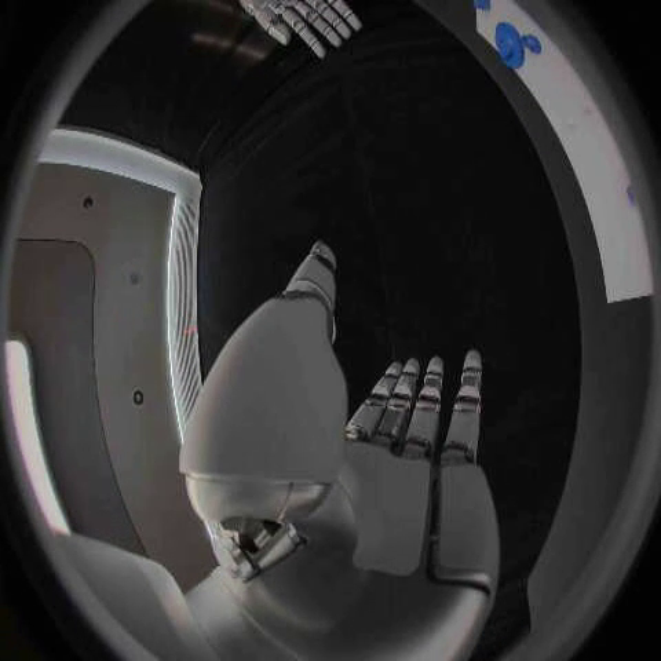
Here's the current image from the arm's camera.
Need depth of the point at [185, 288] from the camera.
Roughly 119.8 cm.
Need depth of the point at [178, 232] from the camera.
Roughly 113.6 cm.
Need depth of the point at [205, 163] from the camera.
Roughly 120.5 cm.
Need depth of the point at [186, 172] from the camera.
Roughly 113.8 cm.
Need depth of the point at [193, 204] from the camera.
Roughly 122.3 cm.
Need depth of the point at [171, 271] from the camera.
Roughly 110.8 cm.
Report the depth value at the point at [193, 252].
Roughly 124.7 cm.
